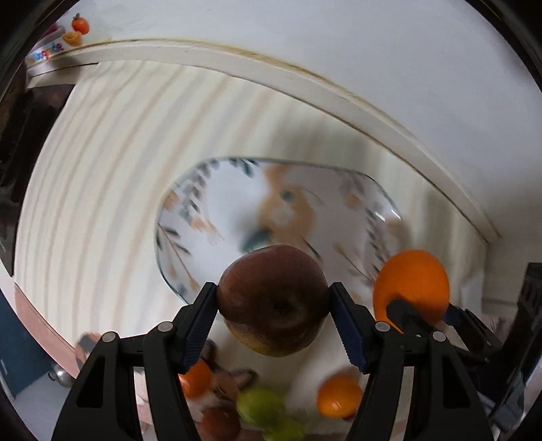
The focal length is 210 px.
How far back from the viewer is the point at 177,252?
20.3 cm

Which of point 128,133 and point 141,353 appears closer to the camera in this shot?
point 141,353

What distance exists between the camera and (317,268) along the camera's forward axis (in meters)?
0.11

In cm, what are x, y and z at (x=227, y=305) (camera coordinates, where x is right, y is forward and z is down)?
(-2.3, 10.1, 3.9)

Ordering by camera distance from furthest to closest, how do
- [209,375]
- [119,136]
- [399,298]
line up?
[119,136], [209,375], [399,298]

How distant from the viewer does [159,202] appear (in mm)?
218

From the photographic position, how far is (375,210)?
0.791ft

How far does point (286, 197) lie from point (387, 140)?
0.582ft

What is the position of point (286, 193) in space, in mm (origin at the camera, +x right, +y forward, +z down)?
(16, 233, -41)

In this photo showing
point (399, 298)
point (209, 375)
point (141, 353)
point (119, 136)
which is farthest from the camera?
point (119, 136)

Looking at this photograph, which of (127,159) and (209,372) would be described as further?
(127,159)

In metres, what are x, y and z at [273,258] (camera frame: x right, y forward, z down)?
(0.000, 0.105, 0.014)

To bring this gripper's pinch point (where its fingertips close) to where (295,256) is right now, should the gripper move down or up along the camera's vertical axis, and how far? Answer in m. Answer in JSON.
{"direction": "up", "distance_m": 0.021}

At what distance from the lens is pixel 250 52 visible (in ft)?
0.62

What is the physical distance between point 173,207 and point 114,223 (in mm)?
97

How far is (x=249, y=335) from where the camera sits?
9.7cm

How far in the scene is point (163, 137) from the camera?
22.3 cm

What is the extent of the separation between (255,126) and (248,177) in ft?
0.26

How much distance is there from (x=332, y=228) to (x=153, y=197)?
218 millimetres

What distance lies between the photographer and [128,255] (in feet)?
0.68

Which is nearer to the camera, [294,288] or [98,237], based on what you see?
[294,288]

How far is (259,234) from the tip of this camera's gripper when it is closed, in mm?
103

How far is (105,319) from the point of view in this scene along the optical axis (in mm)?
194

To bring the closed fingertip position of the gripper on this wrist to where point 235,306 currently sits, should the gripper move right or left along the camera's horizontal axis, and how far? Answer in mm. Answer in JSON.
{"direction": "left", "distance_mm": 18}

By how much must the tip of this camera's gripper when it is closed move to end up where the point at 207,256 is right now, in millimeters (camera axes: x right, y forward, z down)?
(-70, 86, -6)

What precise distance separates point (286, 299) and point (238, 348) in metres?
0.18

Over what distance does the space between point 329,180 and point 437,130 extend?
0.17 metres
